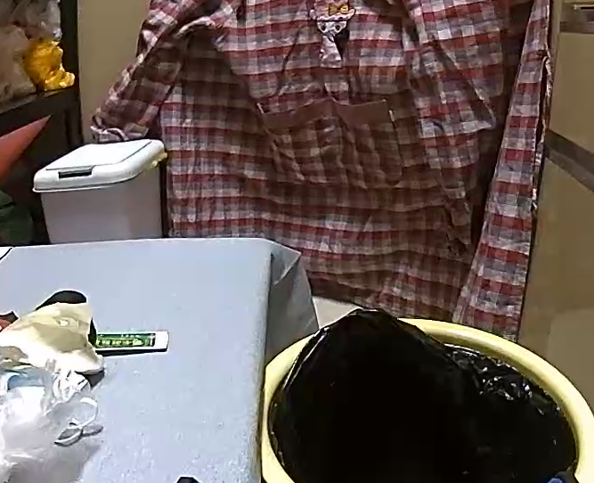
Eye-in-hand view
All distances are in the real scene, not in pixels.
Straight-line distance, the spot at pixel (x=196, y=268) to the spot at pixel (x=185, y=24): 0.60 meters.
The distance from the camera to the spot at pixel (x=185, y=24) comes out to 0.97 meters.
Between the spot at pixel (x=168, y=311) and the spot at pixel (x=317, y=107), the one that comes first in depth is the spot at pixel (x=168, y=311).
The camera is separated from the spot at pixel (x=501, y=360) by 0.47 meters.
The estimated distance from the spot at pixel (x=562, y=222) to the spot at pixel (x=136, y=77) is 0.80 meters.
In this photo, of the spot at pixel (x=136, y=77) and the spot at pixel (x=196, y=268), the one closer to the camera is the spot at pixel (x=196, y=268).
The spot at pixel (x=562, y=222) sits 0.60 meters from the camera.
